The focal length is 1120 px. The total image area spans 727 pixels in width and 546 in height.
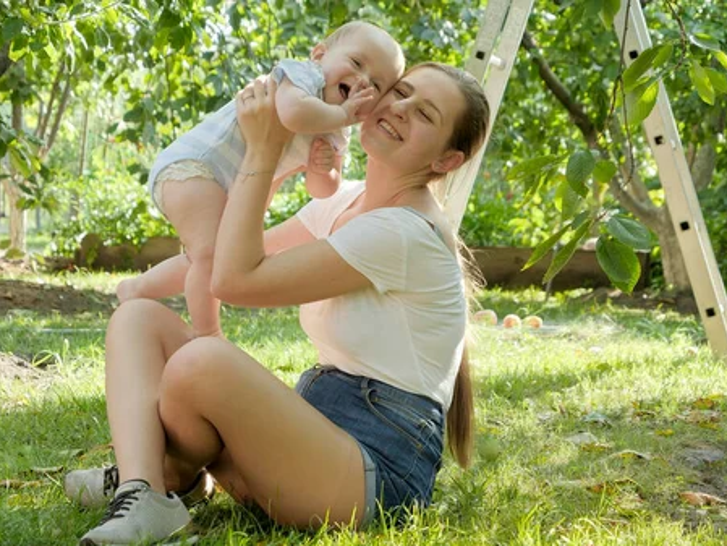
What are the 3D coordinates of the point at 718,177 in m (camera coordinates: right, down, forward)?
(3.67, -0.99, 11.74)

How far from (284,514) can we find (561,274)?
850cm

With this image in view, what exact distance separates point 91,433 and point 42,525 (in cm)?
114

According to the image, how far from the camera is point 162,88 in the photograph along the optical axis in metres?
6.63

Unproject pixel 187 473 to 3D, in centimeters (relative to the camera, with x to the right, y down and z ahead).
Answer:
(-39, 44, 247)

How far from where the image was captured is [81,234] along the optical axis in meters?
11.6

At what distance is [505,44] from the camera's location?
4.18m

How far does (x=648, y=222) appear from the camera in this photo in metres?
9.68

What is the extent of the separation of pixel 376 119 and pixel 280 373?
7.30 ft

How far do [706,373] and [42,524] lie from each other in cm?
328

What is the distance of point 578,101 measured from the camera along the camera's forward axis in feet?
31.8

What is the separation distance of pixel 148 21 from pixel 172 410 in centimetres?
320

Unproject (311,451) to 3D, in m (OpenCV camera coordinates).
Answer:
(-0.10, 0.36, 2.27)

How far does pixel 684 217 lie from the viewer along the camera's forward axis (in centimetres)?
482

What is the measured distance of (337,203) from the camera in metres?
2.82

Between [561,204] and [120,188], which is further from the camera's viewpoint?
[120,188]

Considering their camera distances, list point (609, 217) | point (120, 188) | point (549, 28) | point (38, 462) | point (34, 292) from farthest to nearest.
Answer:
point (120, 188)
point (549, 28)
point (34, 292)
point (38, 462)
point (609, 217)

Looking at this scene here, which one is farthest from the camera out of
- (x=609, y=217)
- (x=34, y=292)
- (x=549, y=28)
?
(x=549, y=28)

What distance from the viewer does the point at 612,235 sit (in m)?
2.11

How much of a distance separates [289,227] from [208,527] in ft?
2.62

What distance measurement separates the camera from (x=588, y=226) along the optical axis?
2188mm

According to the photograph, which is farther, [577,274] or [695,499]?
[577,274]
